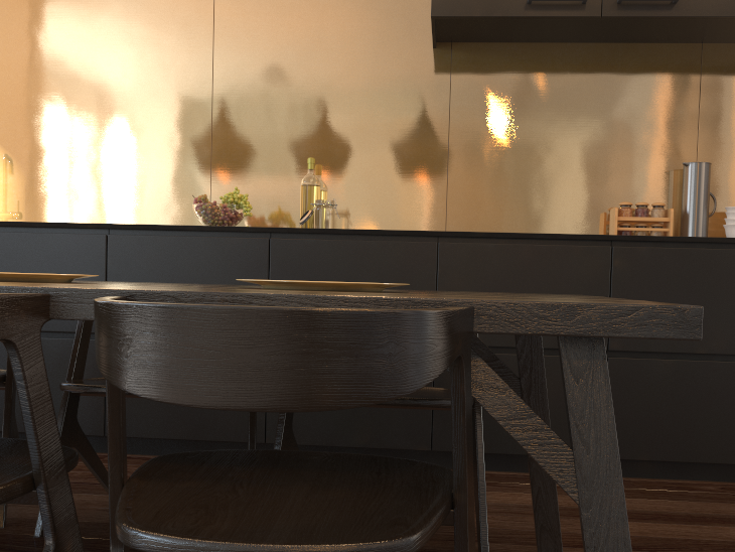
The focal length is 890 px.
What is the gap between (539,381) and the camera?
2.21 meters

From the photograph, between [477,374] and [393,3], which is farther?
[393,3]

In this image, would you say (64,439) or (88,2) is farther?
(88,2)

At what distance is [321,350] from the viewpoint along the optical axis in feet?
3.18

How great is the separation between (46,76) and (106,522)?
96.4 inches

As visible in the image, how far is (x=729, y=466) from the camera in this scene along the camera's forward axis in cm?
322

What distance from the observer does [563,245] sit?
10.7 ft

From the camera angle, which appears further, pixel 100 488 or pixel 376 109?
pixel 376 109

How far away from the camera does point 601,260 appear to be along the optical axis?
3.23 m

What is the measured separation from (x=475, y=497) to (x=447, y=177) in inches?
78.6

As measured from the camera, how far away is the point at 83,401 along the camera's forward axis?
3.41 m

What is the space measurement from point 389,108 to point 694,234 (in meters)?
1.42

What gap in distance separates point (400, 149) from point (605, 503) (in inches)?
114

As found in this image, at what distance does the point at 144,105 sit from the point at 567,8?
6.27 ft

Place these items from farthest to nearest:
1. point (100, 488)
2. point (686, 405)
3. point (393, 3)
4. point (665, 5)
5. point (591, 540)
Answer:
point (393, 3) → point (665, 5) → point (686, 405) → point (100, 488) → point (591, 540)

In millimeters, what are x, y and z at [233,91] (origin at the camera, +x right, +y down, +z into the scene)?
(-608, -833, 4079)

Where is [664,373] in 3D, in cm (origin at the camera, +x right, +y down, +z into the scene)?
(107, 35, 321)

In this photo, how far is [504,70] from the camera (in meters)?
3.97

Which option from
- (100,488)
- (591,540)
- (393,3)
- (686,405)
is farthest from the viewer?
(393,3)

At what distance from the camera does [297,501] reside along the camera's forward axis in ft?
3.94

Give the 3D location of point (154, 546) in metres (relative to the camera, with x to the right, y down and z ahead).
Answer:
(-0.25, 0.32, 1.04)

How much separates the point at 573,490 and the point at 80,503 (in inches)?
73.6

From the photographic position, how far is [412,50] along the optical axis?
13.1 feet
